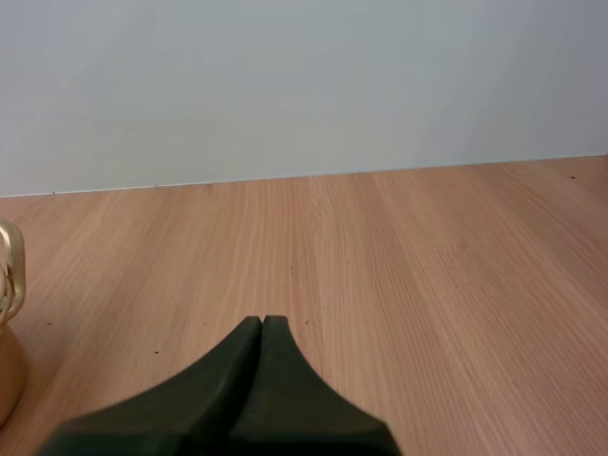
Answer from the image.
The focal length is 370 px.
[request] Checking: how far is point (275, 228) from point (133, 295)?
1. 7.3 cm
2. 15.1 cm
[reply] 2
[request] Need to know if point (275, 228) is further from the camera than point (399, 140).
1. Yes
2. No
[reply] 2
[request] Which lies at a shorter distance from the camera: point (85, 394) or point (275, 76)?
1. point (275, 76)
2. point (85, 394)
[reply] 2
